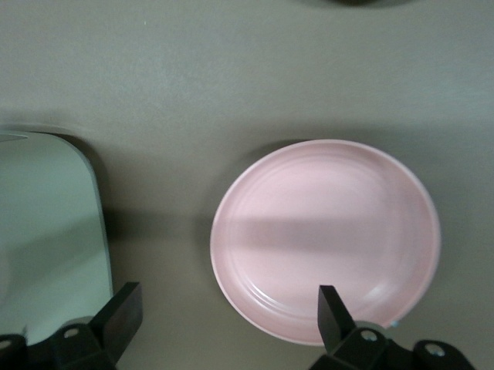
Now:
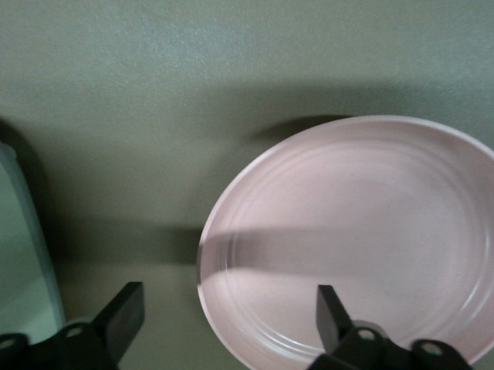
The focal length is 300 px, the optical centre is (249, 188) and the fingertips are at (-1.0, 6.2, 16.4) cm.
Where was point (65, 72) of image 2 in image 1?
[128, 110]
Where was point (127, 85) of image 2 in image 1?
[168, 119]
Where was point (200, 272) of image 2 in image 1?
[213, 248]
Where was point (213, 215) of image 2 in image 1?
[221, 206]
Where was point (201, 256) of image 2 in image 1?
[213, 236]
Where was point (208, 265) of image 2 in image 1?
[218, 243]
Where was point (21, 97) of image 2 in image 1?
[98, 126]
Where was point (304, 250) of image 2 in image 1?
[285, 233]
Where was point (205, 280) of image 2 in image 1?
[216, 253]
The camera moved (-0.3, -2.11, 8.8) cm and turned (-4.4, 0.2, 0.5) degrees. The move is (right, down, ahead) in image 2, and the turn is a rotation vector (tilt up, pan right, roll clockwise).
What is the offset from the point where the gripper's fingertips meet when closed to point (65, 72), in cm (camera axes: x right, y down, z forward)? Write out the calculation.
In image 1: (128, 110)
Lens distortion: small
Corrected for the turn = (128, 110) rotated by (4.4, -0.2, -0.5) degrees = (123, 86)
Disparity in x = 123 - 65 = 58 px
Pixels from centre = 123 - 249 = -126 px
Depth = (focal length · move right - pixels from centre · move ahead) / disparity = (300 · (-0.3) - (-126) · 8.8) / 58 = (-90 - (-1108.8)) / 58 = 1018.8 / 58 = 17.6 cm
Right of the camera = (x - centre x) · depth / focal length = (65 - 249) · 17.6 / 300 = -10.8 cm
Down from the camera = (y - centre y) · depth / focal length = (72 - 188) · 17.6 / 300 = -6.8 cm
Offset = (right, down, depth) - fingertips = (-10.8, -6.8, 17.6) - (-1.0, 6.2, 16.4) = (-9.8, -13.0, 1.2) cm
Between the fingers? no
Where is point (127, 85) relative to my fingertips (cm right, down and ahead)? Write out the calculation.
In image 1: (168, 119)
Lens distortion: small
Corrected for the turn = (168, 119) rotated by (4.4, -0.2, -0.5) degrees = (164, 95)
Disparity in x = 164 - 127 = 37 px
Pixels from centre = 164 - 249 = -85 px
Depth = (focal length · move right - pixels from centre · move ahead) / disparity = (300 · (-0.3) - (-85) · 8.8) / 37 = (-90 - (-748)) / 37 = 658 / 37 = 17.8 cm
Right of the camera = (x - centre x) · depth / focal length = (127 - 249) · 17.8 / 300 = -7.2 cm
Down from the camera = (y - centre y) · depth / focal length = (85 - 188) · 17.8 / 300 = -6.1 cm
Offset = (right, down, depth) - fingertips = (-7.2, -6.1, 17.8) - (-1.0, 6.2, 16.4) = (-6.2, -12.3, 1.4) cm
Between the fingers? no
